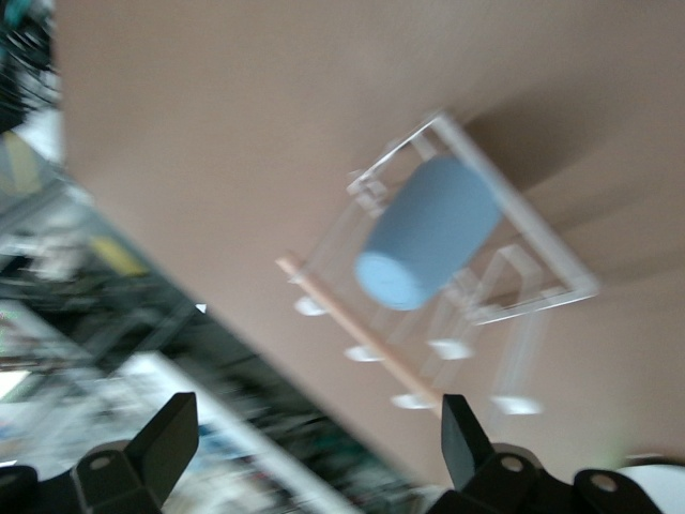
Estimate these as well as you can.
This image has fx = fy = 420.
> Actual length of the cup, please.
11.4 centimetres
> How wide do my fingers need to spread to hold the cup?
6.5 centimetres
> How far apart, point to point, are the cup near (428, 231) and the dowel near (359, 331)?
9.4 centimetres
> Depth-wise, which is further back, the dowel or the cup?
The dowel
